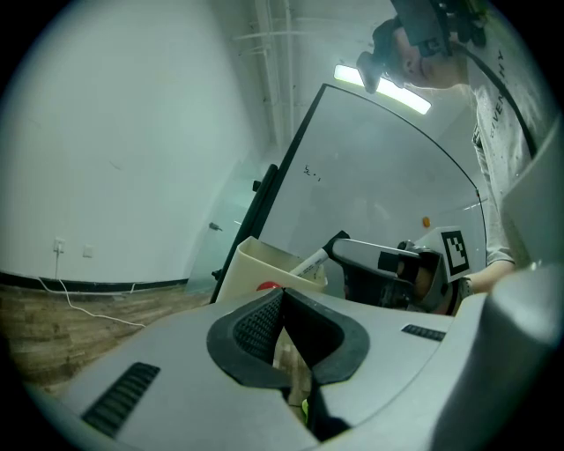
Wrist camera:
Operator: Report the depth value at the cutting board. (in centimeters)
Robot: No cutting board visible
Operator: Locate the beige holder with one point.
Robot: <265, 265>
